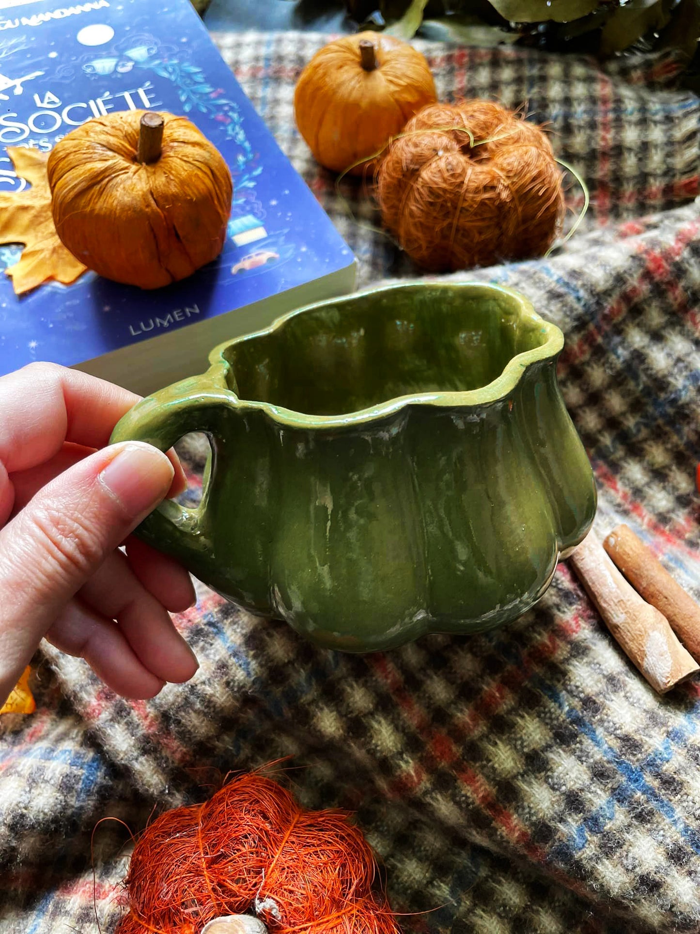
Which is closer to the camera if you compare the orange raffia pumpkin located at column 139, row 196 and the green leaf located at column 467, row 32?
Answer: the orange raffia pumpkin
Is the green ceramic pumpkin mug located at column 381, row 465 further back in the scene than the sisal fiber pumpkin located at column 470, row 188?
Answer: nope
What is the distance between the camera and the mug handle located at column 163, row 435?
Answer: approx. 31.2 centimeters
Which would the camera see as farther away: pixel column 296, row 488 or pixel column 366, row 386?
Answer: pixel column 366, row 386
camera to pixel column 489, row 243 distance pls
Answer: approx. 46.1 centimeters
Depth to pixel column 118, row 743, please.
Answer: approx. 37.0 centimeters
